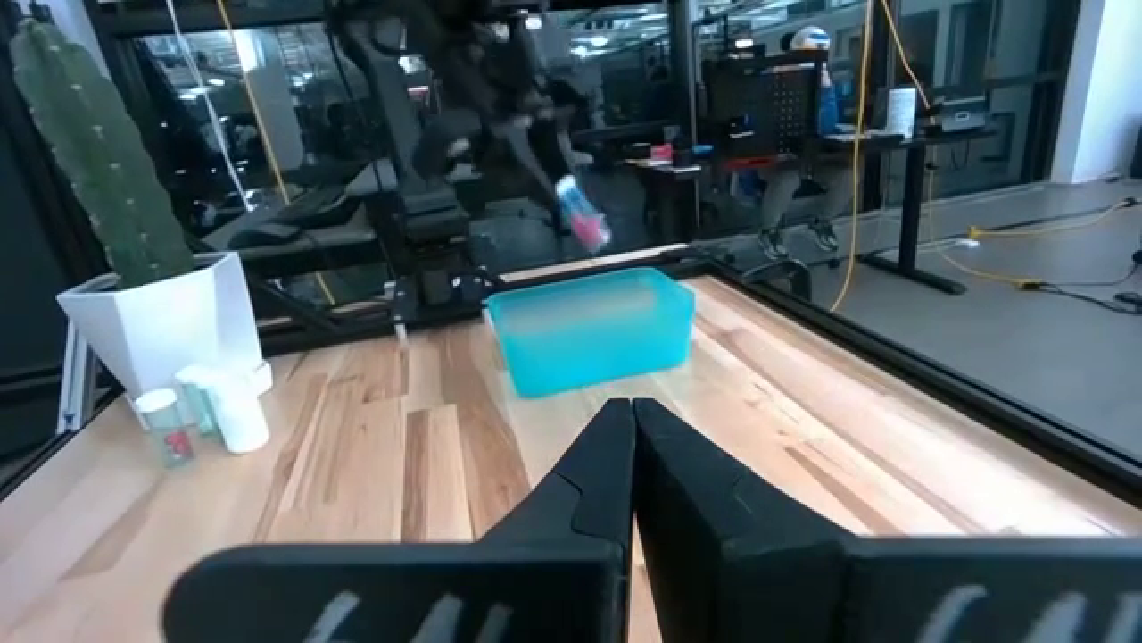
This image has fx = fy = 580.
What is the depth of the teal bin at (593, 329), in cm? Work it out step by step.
Actual size ≈ 17.6 cm
Edge pixels: (501, 348), (695, 310)
Size in pixels = √((695 − 501)² + (348 − 310)²) = 198 px
Distance from the camera = focal length × actual size ÷ size in pixels = 580 × 17.6 ÷ 198 = 51.6 cm
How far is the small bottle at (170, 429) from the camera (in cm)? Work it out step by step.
Actual size ≈ 6.2 cm
Edge pixels: (151, 392), (186, 461)
Size in pixels = √((186 − 151)² + (461 − 392)²) = 77 px
Distance from the camera = focal length × actual size ÷ size in pixels = 580 × 6.2 ÷ 77 = 46.7 cm
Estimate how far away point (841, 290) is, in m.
3.030
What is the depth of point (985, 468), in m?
0.357
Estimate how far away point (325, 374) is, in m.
0.606
